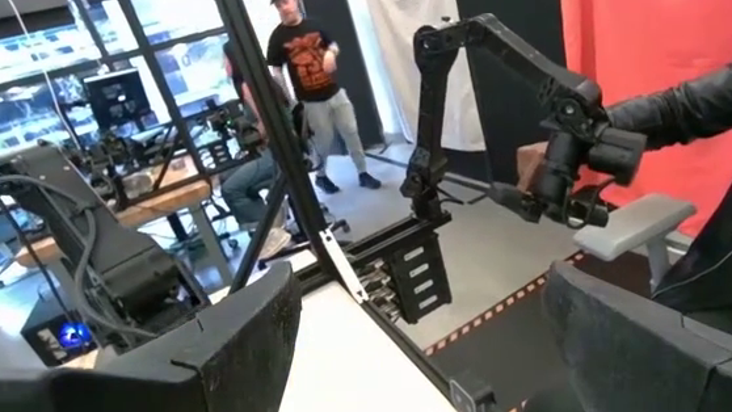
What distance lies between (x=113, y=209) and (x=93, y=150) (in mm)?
385

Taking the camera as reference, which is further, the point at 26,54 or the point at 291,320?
the point at 26,54

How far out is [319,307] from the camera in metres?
0.770

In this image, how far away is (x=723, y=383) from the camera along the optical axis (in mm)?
54

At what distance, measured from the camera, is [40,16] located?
3.646m

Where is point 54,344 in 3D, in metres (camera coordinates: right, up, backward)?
(-1.432, -0.638, -1.978)

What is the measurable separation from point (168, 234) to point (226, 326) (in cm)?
353.5

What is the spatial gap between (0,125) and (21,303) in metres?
1.485

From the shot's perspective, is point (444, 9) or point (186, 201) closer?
point (186, 201)

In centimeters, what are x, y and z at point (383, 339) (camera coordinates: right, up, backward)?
(2.8, -20.3, -64.4)

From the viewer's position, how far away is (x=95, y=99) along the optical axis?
9.354 feet

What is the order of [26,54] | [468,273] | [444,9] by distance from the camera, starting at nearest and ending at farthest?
1. [468,273]
2. [444,9]
3. [26,54]

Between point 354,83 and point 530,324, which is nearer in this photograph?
point 530,324

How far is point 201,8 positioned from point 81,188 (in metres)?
3.963

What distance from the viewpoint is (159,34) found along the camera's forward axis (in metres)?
3.682

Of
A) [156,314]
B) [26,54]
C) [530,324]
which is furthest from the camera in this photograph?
[26,54]

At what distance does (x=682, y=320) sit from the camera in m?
0.070

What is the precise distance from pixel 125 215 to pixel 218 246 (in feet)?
1.477

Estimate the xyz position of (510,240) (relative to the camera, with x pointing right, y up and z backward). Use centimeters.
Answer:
(84.6, -20.4, -243.7)

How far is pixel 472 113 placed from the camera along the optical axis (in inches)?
114.18

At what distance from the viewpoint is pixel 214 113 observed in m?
2.349

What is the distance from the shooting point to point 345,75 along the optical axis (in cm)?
425.6

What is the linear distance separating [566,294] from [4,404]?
93 mm
